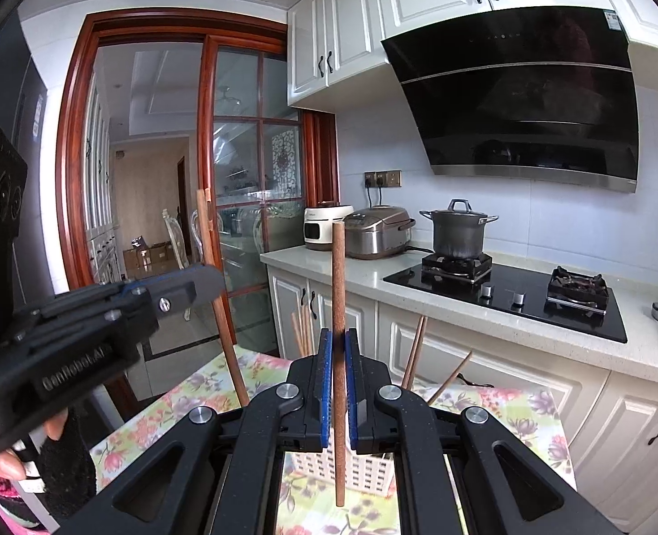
Query: I'd like the distance from the camera to the point at (293, 269). Answer in feet. No need to be exact. Tell me briefly.
Result: 4 ft, roughly.
Query: Need to know how much deeper the point at (191, 54) is than the point at (237, 55). Answer in feet. No need to be exact. Tell me briefly.
Result: Around 3 ft, I think.
Query: Looking at this photo, what's the depth of the point at (375, 108), in feet? No need to be exact. Tell me briefly.
Result: 4 ft or so.
Query: Roughly how far is the point at (121, 150) from the point at (524, 141) in the actual scene, in feet? No need to be exact. Tell me briefly.
Result: I'd say 19 ft.
Query: How far does the camera sit from the point at (121, 150), in feet? No need to be exact. Tell me briefly.
Result: Roughly 13 ft.
Query: What's the distance from my viewpoint to the point at (498, 321), in feet? No need to be exact. Tell me briefly.
Result: Around 2 ft.
Query: Distance of the point at (524, 141) from camera < 4.3 ft? (Y/N)
Result: Y
